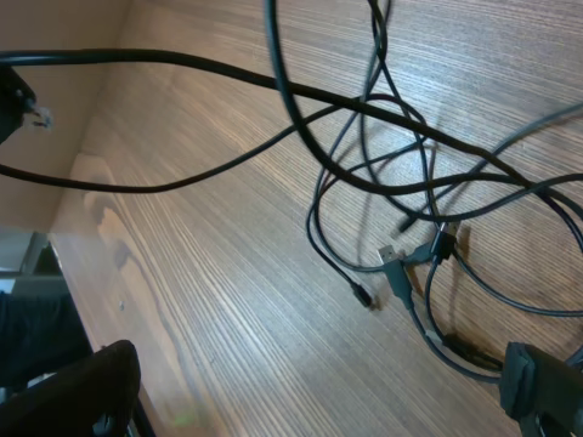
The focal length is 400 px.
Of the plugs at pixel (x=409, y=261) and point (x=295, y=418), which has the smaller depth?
It's the plugs at pixel (x=409, y=261).
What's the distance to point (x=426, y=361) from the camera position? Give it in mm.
Point (x=426, y=361) sits about 273 mm away.
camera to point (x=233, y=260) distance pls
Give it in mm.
Somewhere near 437 mm.
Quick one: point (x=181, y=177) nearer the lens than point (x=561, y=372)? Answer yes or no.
no
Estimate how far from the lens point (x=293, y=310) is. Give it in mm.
368 mm from the camera.
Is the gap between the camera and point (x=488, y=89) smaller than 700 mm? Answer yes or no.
yes
